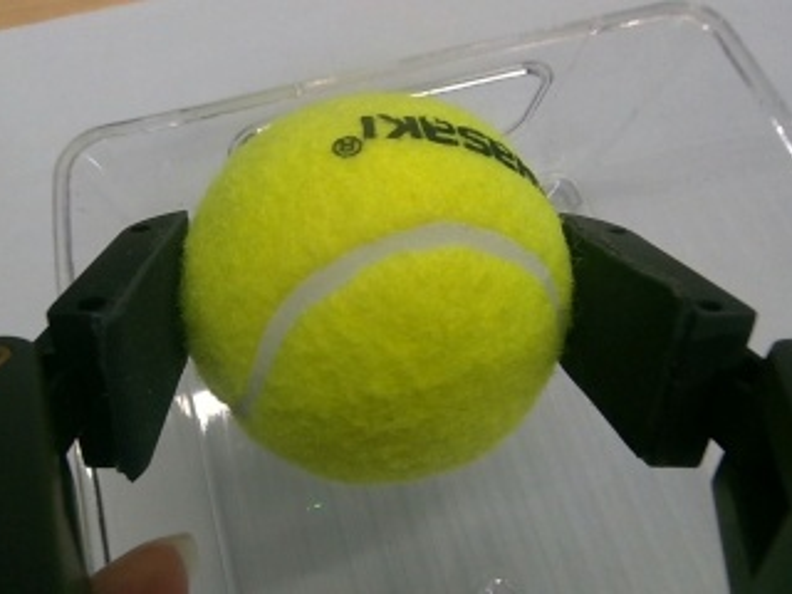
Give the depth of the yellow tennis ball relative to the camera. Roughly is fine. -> Roughly 6 cm from the viewpoint.
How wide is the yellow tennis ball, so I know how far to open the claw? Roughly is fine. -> roughly 5 cm
